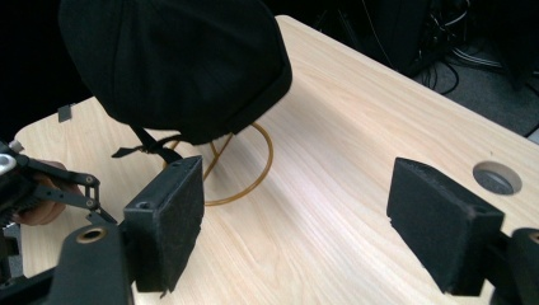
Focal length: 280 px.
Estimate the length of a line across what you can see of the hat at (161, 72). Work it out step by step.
Real size ≈ 17.0 cm
Endpoints: (78, 72), (290, 72)
Apparent size = 290 − 78 = 212 px
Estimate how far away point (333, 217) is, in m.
0.32
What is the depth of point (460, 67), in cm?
149.9
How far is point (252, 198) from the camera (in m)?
0.35
